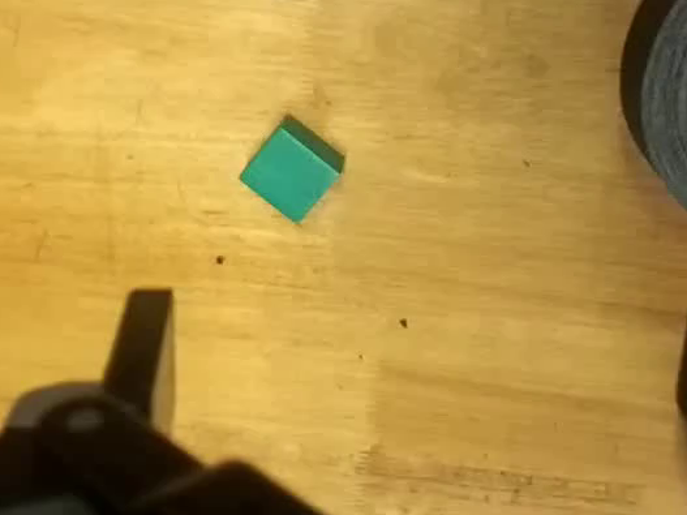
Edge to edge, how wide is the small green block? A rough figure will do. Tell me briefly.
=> The real-world width of the small green block is close to 4 centimeters.
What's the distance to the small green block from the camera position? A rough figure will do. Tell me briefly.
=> Along the camera's viewing axis, the small green block is 42 centimeters out.
